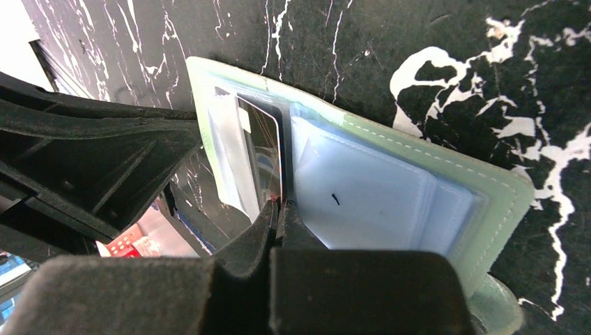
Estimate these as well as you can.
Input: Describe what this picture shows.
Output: A black gripper reaches into an open wallet-like holder with a pale green border and bluish clear sleeves, lying on a black surface with white marble-like veins.
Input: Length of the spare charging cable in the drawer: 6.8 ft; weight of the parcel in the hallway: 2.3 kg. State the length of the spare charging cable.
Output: 6.8 ft
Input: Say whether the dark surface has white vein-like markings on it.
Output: Yes, it does.
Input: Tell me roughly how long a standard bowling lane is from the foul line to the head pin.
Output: A standard bowling lane is about 60 feet (18.3 metres) from the foul line to the head pin.
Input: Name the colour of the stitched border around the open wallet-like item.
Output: Pale green.
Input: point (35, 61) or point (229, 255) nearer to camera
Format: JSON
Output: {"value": "point (229, 255)"}
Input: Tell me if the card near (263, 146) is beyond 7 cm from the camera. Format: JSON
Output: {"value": true}
